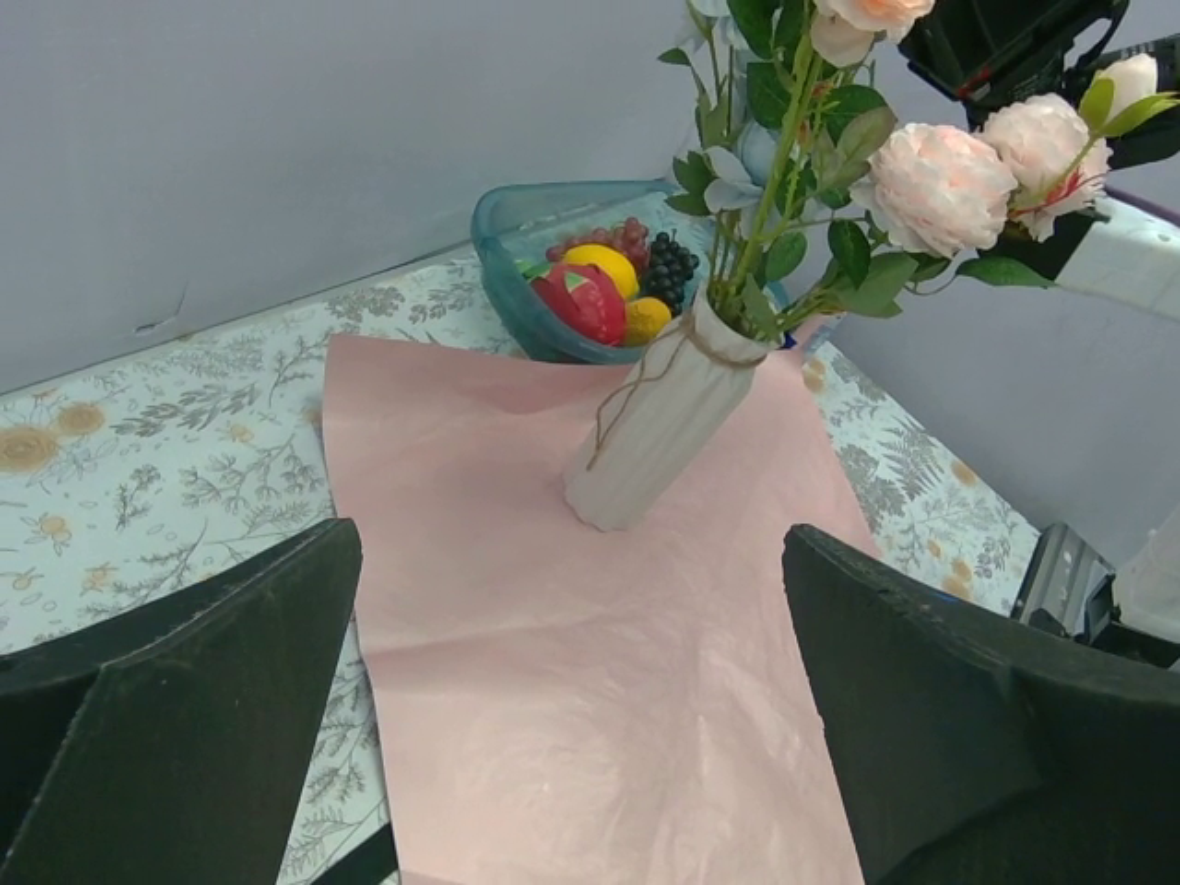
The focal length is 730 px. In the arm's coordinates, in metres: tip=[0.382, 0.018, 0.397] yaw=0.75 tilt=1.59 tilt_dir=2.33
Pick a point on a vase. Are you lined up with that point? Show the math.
Vase: pixel (690, 378)
Spot straight below the gripper: (329, 874)
Error right in the picture ≈ 0.161 m
Error up in the picture ≈ 0.287 m
Picture right, in the arm's axes = (cos(yaw), sin(yaw)) = (cos(0.75), sin(0.75)) = (0.732, 0.682)
Picture up, in the arm's axes = (-sin(yaw), cos(yaw)) = (-0.682, 0.732)
Move = error right × picture right + error up × picture up = 0.161 × (0.732, 0.682) + 0.287 × (-0.682, 0.732) = (-0.078, 0.320) m
Goal = tip + move = (0.382, 0.018) + (-0.078, 0.320) = (0.304, 0.338) m
Length of the move = √((-0.078)² + 0.320²) = 0.329 m
Lined up (within 0.02 m)? 0.329 ≥ 0.02, so no
